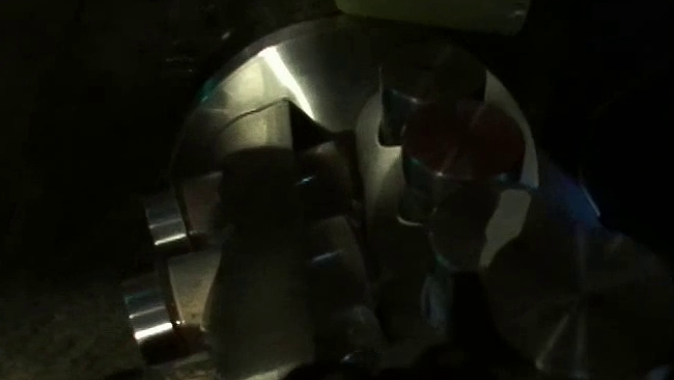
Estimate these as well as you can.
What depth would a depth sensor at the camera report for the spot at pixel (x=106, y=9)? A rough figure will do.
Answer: Roughly 384 mm
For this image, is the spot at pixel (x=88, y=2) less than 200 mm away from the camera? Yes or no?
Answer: No
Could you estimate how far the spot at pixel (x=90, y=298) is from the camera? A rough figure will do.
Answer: Roughly 445 mm
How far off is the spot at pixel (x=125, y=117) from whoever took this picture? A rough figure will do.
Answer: Roughly 406 mm
